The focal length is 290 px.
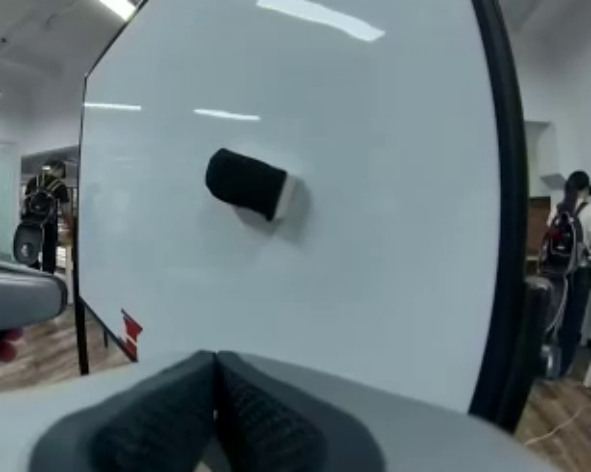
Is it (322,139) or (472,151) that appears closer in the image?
(472,151)

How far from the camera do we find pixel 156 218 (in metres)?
0.50

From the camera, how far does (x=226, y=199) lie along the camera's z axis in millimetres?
332

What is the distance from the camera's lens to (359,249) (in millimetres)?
276

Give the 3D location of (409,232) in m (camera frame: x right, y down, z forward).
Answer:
(0.096, -0.002, 0.250)

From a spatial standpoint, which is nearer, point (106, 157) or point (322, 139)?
point (322, 139)

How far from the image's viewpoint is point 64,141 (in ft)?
12.47

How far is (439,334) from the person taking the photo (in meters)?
0.24

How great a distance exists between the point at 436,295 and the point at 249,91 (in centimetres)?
30.9

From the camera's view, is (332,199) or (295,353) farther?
(295,353)

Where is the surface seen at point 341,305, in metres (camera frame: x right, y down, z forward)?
(0.046, 0.067, 0.289)

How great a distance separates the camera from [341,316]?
28.9 cm

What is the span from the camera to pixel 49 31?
2.70 m

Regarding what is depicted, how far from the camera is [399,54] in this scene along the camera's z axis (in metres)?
0.24

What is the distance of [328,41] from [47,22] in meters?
4.98

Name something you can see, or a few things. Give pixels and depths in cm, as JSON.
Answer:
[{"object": "eraser", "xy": [245, 180], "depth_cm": 30.7}]

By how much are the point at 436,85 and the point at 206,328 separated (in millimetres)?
412

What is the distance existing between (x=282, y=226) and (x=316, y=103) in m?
0.14
